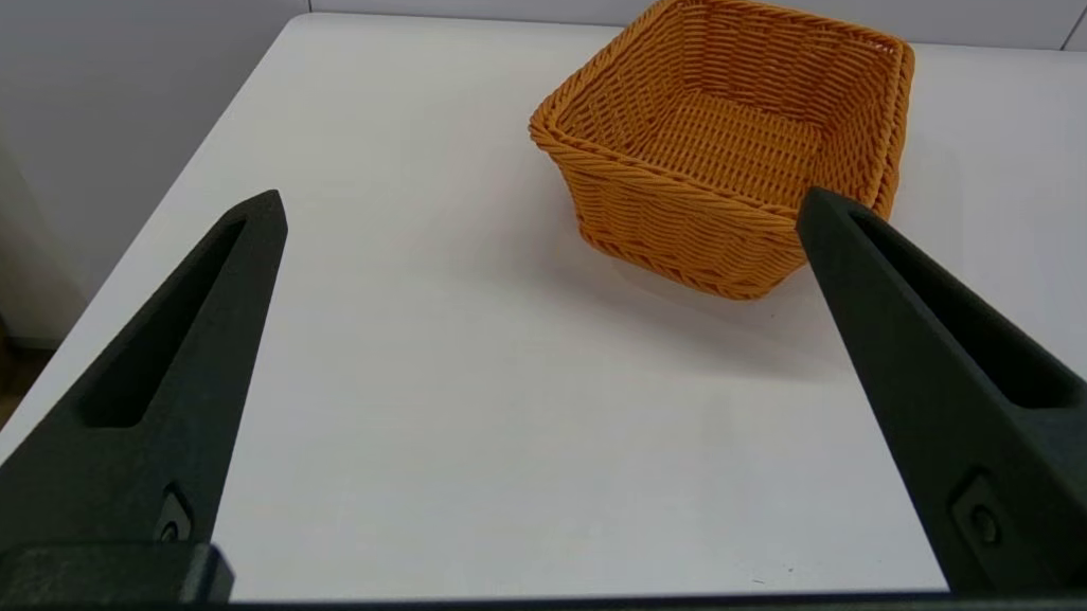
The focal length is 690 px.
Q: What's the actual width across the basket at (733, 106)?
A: 20.4 centimetres
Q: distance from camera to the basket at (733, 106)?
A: 59.3 centimetres
